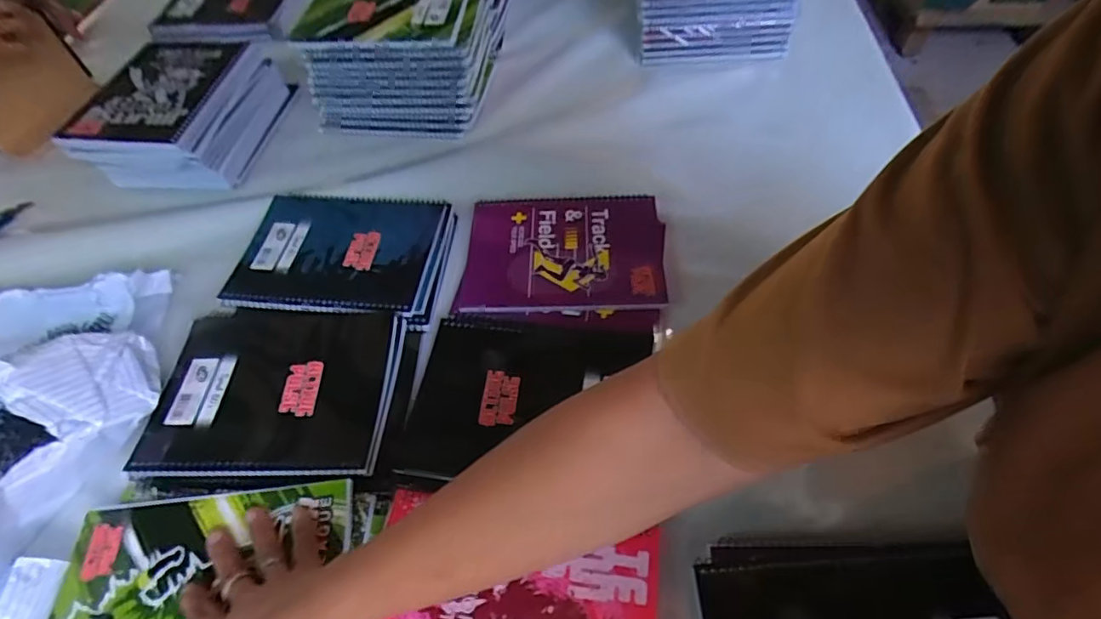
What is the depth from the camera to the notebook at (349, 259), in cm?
57.2
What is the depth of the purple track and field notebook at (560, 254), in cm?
55.9
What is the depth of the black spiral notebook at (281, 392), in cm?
47.5
